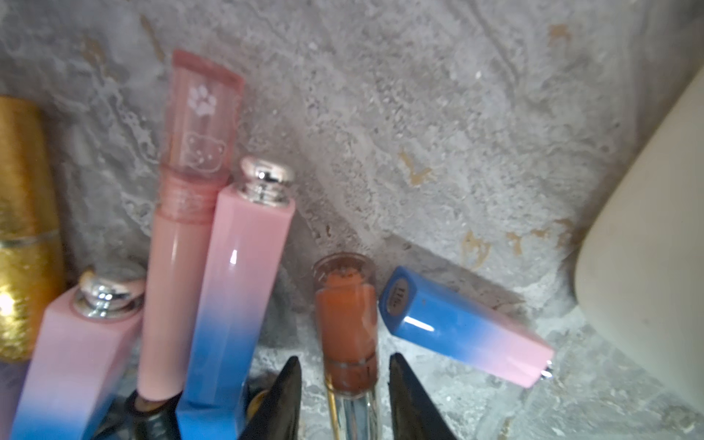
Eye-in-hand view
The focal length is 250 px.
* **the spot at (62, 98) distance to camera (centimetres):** 6.9
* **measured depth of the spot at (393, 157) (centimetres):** 8.6
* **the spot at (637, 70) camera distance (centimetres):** 8.8
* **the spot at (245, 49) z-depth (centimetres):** 7.1
